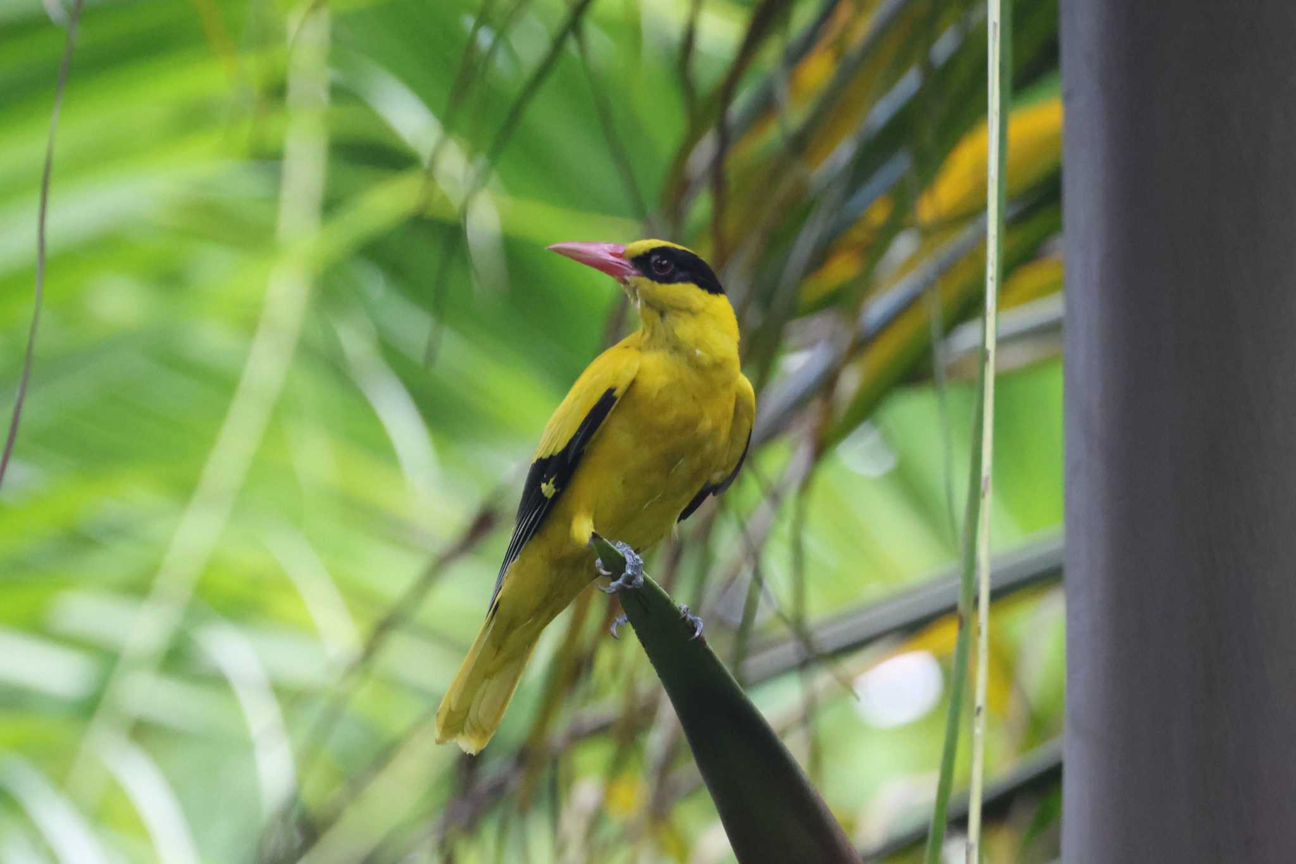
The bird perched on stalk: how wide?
7.1 cm
